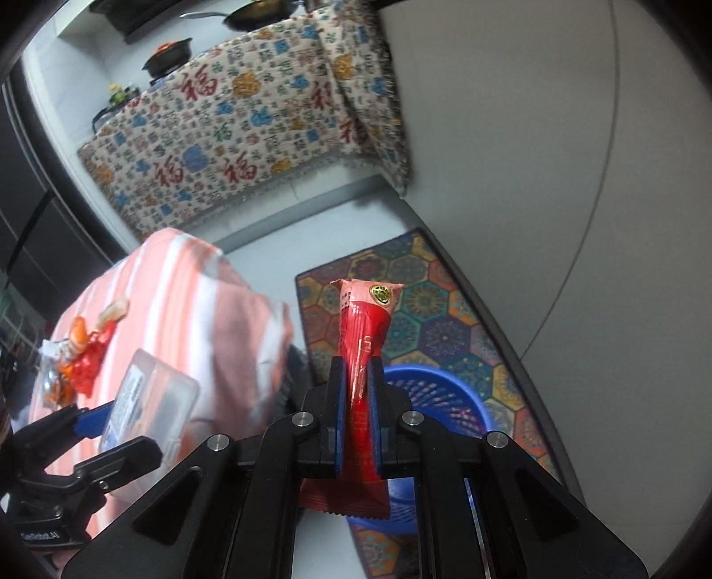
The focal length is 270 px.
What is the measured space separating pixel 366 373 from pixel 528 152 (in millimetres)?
330

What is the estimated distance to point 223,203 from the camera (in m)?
0.911

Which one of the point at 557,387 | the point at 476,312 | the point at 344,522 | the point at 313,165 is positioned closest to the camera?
the point at 557,387

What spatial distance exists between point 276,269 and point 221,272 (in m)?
0.574

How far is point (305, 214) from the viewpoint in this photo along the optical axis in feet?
3.604

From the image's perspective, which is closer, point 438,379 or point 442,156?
point 438,379

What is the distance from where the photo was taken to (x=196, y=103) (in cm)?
60.2

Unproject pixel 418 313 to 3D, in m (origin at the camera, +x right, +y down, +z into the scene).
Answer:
(0.175, 0.051, 0.722)

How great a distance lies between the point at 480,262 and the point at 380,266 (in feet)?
1.241

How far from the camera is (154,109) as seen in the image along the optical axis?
55.0cm

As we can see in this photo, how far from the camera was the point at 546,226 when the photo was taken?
285 millimetres

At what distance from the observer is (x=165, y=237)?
0.400m

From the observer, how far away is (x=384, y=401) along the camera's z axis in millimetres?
90

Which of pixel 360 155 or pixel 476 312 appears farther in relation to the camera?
pixel 360 155

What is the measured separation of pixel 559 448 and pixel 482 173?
0.550 metres

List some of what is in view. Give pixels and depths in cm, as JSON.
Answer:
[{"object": "pink-and-white striped cloth", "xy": [178, 290], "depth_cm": 28.7}, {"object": "hexagon-patterned colourful mat", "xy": [436, 321], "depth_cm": 69.4}, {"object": "long red foil snack wrapper", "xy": [363, 370], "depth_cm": 11.5}, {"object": "blue perforated plastic basket", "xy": [445, 401], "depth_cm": 41.4}]

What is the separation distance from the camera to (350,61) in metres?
0.545

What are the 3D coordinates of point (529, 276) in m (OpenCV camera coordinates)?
(0.276, -0.028, 0.365)
